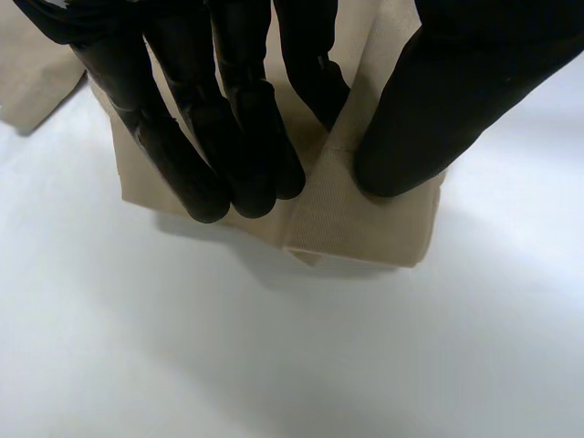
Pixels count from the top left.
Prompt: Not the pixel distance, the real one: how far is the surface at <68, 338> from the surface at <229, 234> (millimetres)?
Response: Around 109 millimetres.

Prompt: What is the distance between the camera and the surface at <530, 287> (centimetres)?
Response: Around 16.4 centimetres.

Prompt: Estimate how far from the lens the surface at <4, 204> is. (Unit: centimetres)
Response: Around 24.2 centimetres.

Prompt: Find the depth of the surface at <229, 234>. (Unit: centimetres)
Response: Around 20.3 centimetres.

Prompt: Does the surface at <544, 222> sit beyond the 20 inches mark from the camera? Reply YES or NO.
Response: NO.

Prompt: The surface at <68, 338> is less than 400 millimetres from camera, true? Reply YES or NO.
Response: YES.

